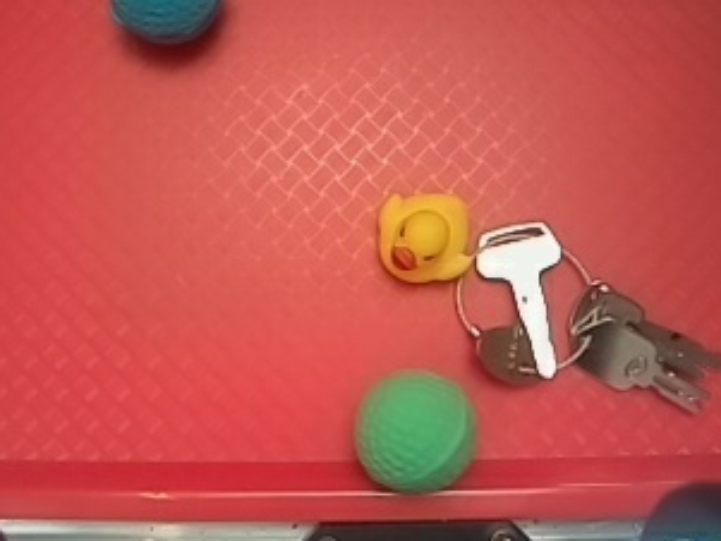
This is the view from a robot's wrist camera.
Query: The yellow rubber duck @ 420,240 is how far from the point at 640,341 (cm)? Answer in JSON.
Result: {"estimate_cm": 9.0}
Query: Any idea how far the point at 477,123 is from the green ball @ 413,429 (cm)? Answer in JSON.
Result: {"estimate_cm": 11.7}
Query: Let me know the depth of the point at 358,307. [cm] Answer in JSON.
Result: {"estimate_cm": 29.3}
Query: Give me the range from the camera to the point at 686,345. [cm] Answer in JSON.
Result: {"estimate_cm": 29.2}
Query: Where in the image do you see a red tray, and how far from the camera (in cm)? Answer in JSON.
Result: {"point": [56, 384], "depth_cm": 28.6}
